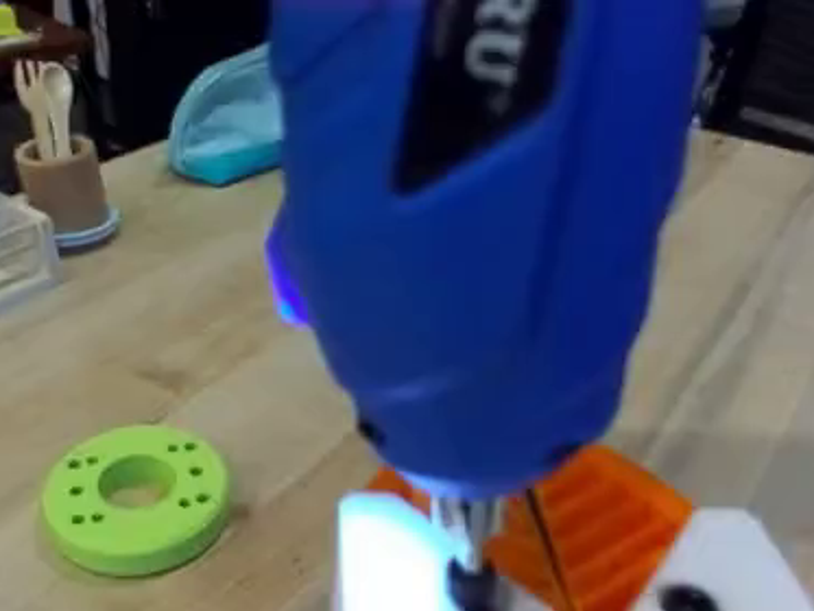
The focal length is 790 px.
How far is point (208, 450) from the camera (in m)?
0.402
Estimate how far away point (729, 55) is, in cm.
157.6
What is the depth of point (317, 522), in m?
0.392
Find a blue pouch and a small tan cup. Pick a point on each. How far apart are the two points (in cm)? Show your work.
Blue pouch: at (228, 118), depth ≈ 69.7 cm
Small tan cup: at (62, 184), depth ≈ 57.6 cm
Difference in the image plane ≈ 14.2 cm
Depth difference = 69.7 - 57.6 = 12.1 cm
Straight-line distance = sqrt(difference in the image plane^2 + depth difference^2) = sqrt(14.2^2 + 12.1^2) = 18.7 cm
